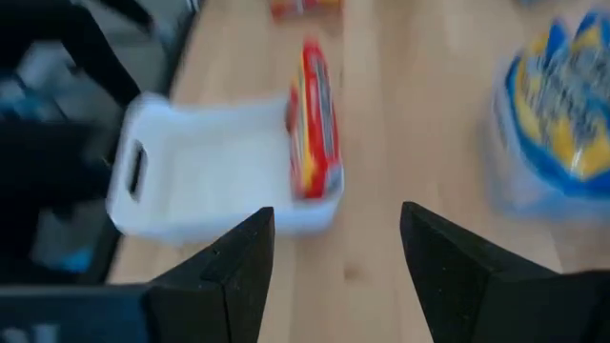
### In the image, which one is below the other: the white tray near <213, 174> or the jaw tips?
The jaw tips.

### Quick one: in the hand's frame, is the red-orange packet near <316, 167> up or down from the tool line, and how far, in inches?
Down 0.8 in.

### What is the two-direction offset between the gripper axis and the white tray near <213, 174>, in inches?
Left 4.5 in; down 2.8 in.

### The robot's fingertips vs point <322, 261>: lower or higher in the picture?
Higher.

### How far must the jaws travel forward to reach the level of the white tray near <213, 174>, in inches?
9.2 in.

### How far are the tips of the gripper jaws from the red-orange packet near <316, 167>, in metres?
0.118 m.

